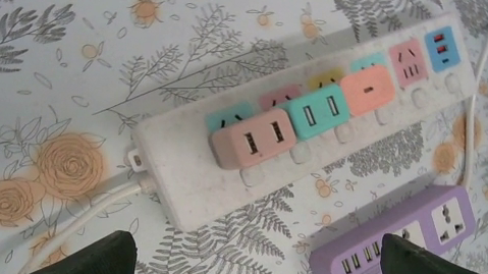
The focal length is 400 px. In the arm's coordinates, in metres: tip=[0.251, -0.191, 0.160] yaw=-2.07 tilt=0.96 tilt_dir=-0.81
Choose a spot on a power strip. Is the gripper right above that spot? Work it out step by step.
Power strip: pixel (199, 192)
Where the gripper would land: (184, 224)
Offset right in the picture ≈ 0.009 m
Offset up in the picture ≈ 0.022 m
Picture right, in the arm's axes = (cos(yaw), sin(yaw)) = (cos(-2.07), sin(-2.07)) = (-0.479, -0.878)
Picture up, in the arm's axes = (-sin(yaw), cos(yaw)) = (0.878, -0.479)
Move = offset right × picture right + offset up × picture up = 0.009 × (-0.479, -0.878) + 0.022 × (0.878, -0.479) = (0.015, -0.018) m
New position = tip + move = (0.251, -0.191) + (0.015, -0.018) = (0.266, -0.209) m
Distance to move = √(0.015² + (-0.018)²) = 0.023 m
Lined up (within 0.02 m)? 0.023 ≥ 0.02, so no
